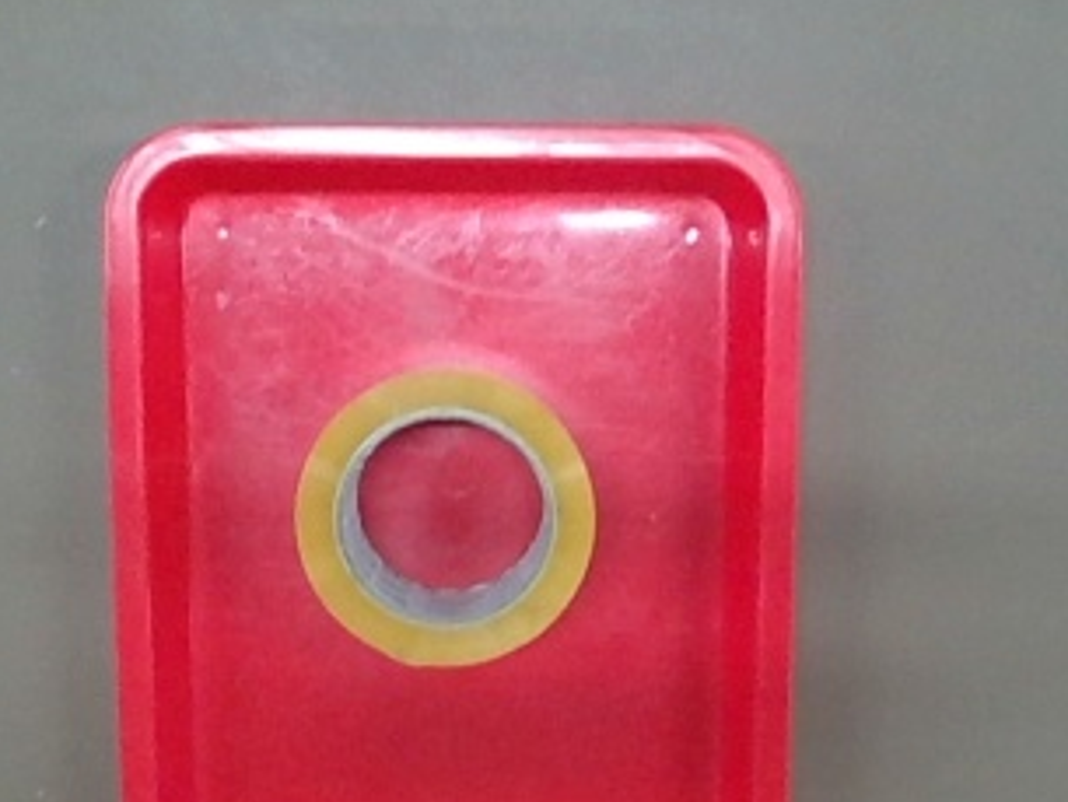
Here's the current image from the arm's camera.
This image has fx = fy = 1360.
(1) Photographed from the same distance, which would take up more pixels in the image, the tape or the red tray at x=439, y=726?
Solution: the red tray
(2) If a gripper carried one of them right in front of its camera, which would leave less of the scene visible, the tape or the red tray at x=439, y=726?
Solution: the red tray
